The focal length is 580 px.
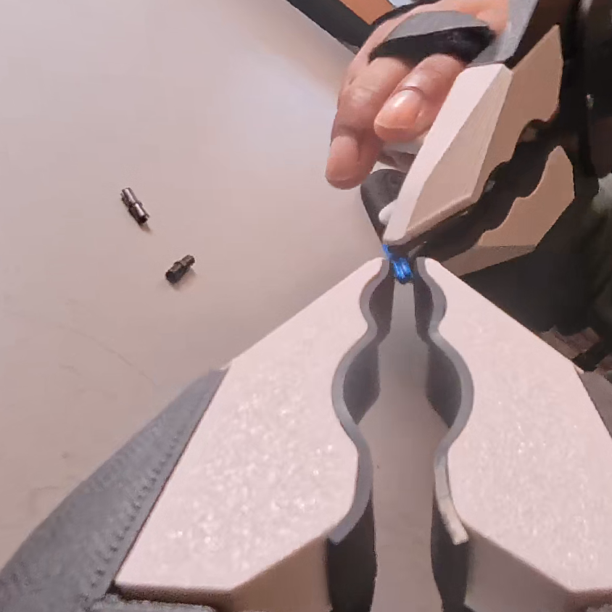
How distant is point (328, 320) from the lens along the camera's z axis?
0.360ft

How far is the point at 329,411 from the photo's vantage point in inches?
3.47

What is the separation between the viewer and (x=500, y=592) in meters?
0.065

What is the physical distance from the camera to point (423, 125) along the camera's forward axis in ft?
0.592

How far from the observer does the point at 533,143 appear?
0.195 m

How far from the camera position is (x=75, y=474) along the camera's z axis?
17.6cm

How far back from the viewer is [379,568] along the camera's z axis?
0.675 ft

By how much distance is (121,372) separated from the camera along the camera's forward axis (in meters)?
0.208

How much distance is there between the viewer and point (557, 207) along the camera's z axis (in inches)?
7.94
